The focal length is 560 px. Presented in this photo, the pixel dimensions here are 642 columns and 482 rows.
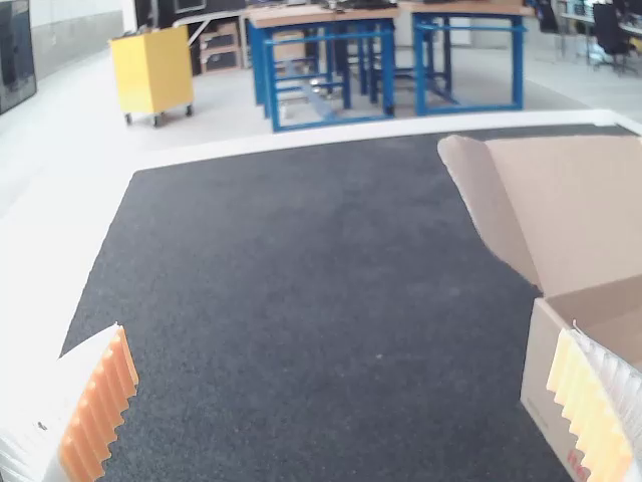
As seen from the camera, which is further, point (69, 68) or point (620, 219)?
point (69, 68)

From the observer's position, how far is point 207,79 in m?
6.05

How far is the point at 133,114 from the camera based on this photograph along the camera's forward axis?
477.0 centimetres

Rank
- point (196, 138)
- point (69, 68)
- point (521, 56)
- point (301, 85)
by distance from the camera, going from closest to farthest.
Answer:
point (521, 56) < point (196, 138) < point (301, 85) < point (69, 68)

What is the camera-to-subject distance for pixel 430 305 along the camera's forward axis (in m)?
0.50

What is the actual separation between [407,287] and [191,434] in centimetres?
25.5

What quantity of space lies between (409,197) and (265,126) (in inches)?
134.48

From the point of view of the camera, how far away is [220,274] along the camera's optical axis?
57.4 centimetres

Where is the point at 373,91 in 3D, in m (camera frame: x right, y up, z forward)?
(0.220, 1.267, 4.265)

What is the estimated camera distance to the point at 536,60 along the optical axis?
6480 millimetres

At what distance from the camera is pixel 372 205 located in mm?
717

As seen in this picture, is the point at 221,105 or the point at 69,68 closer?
the point at 221,105

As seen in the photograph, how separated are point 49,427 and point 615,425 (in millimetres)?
108

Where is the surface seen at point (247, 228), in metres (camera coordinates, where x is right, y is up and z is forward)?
(-0.122, 0.028, 0.677)

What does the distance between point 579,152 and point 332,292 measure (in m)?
0.27

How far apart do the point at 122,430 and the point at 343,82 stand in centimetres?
407.8

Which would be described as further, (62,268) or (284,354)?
(62,268)

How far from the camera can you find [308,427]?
0.37 m

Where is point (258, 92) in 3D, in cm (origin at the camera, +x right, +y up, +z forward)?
(-72.7, 130.9, 438.9)

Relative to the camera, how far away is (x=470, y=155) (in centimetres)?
34.0

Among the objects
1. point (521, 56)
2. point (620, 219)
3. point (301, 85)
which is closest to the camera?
point (620, 219)

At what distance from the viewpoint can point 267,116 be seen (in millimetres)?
4145

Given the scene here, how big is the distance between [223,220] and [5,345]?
13.39 inches
